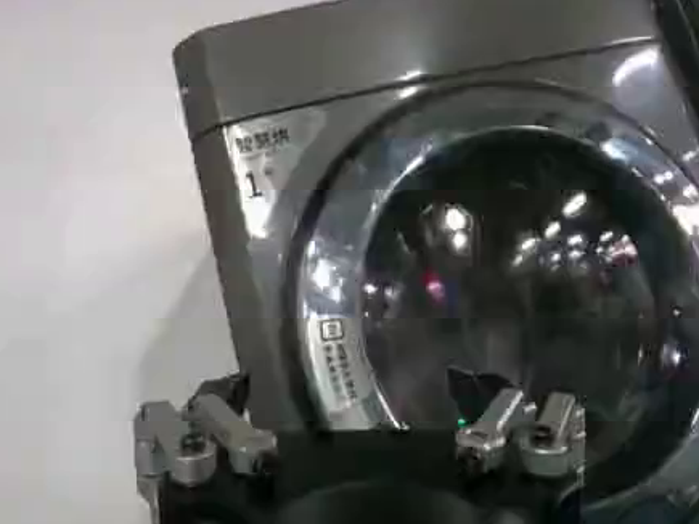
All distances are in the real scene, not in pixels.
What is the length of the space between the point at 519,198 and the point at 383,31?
27.9 centimetres

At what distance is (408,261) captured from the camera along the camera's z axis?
25.80 inches

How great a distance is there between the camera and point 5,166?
53.98 inches

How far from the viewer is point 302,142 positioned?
64.2 centimetres

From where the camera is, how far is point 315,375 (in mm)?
554

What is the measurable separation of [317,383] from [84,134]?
1212mm

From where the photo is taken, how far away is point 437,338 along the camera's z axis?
0.665 meters

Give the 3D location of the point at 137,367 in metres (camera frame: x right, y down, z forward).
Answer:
(-0.533, 0.264, 1.311)

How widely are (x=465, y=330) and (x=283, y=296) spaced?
0.791 ft

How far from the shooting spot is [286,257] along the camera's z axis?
2.015ft

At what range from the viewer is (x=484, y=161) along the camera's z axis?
2.182 feet

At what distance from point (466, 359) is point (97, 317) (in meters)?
1.023

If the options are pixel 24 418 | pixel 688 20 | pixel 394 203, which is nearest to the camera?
pixel 394 203

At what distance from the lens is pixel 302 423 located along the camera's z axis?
57.5 cm

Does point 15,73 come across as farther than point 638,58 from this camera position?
Yes

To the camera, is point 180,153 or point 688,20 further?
point 180,153

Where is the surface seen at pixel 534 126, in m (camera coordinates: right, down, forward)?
(0.225, -0.166, 0.655)

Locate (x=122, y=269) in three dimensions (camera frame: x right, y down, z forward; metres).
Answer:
(-0.591, 0.019, 1.360)

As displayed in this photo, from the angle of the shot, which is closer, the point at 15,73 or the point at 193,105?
the point at 193,105

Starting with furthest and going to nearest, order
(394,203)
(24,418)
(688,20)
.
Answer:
(24,418), (688,20), (394,203)

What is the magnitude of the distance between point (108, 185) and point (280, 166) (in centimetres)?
96.0

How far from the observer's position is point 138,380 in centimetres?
130.4

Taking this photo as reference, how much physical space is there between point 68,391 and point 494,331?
42.37 inches
